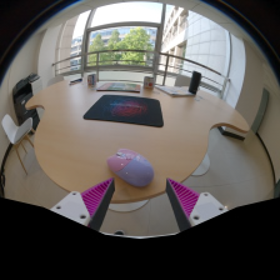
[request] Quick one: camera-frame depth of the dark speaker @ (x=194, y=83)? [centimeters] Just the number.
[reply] 74.2
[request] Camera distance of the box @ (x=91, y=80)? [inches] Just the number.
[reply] 26.6
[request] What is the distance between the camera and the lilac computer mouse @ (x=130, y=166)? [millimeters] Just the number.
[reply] 200
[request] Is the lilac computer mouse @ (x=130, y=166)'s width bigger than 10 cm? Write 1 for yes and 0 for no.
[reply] 0
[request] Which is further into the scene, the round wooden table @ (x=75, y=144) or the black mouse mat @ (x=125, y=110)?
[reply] black mouse mat
